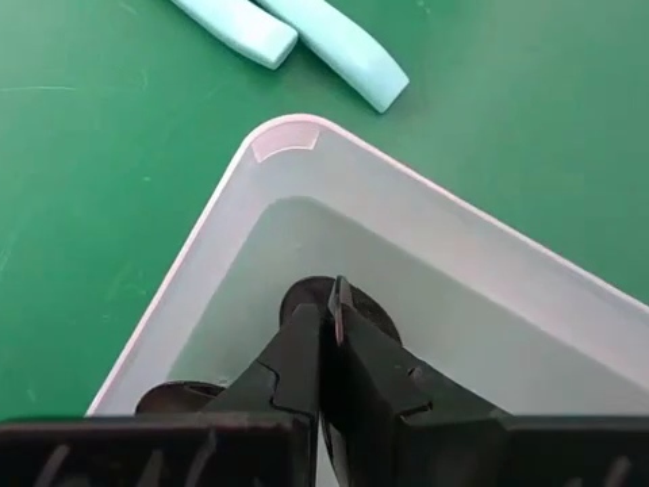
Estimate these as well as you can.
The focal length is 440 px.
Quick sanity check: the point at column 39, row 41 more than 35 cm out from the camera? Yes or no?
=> no
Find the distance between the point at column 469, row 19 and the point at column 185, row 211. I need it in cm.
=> 15.3
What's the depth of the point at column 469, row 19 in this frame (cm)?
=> 20.4
